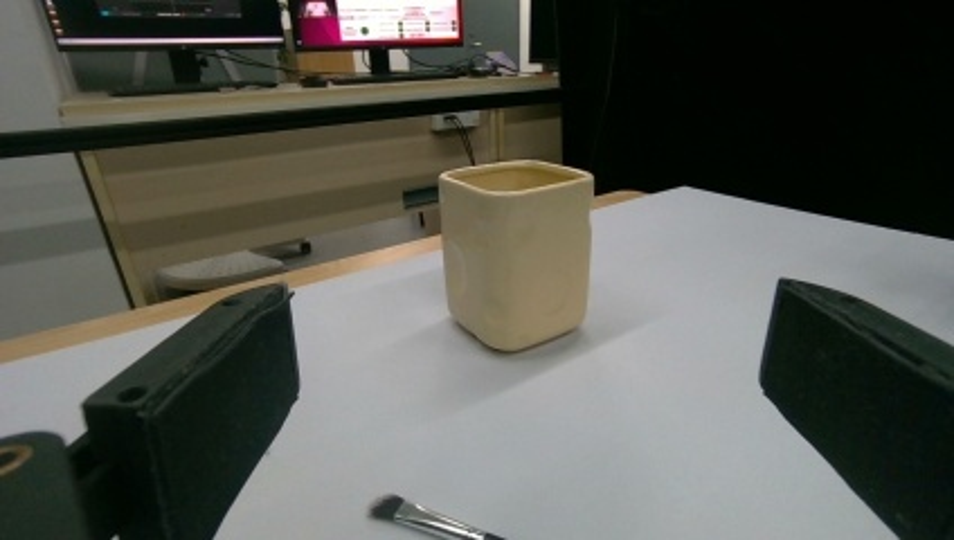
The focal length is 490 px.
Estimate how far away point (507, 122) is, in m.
1.714
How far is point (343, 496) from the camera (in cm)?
22.0
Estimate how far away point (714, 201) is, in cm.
63.1
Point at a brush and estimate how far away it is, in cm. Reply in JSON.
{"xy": [392, 509], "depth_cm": 21.1}
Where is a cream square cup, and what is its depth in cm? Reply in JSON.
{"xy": [514, 203], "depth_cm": 27.6}
